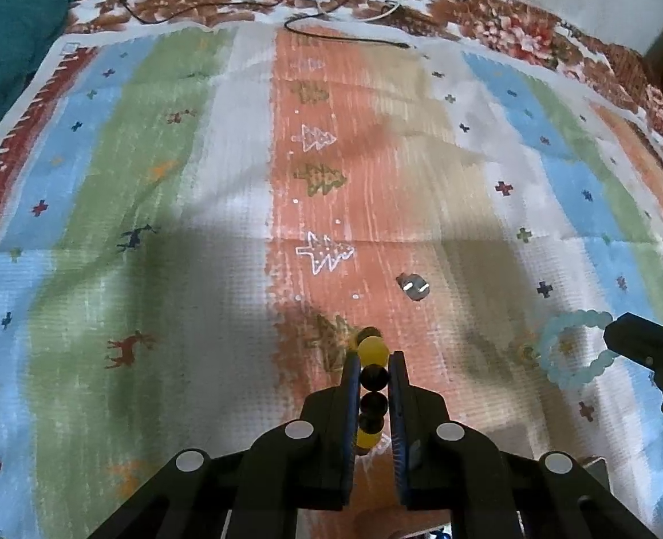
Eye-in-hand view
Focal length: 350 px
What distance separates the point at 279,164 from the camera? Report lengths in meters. About 0.295 m
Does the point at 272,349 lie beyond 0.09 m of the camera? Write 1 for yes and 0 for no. 1
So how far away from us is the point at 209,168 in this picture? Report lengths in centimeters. About 28.2 cm
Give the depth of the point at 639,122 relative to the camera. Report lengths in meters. About 0.615 m
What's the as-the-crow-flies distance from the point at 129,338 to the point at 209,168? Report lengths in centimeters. About 15.5 cm
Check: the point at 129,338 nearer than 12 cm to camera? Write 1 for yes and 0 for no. 0
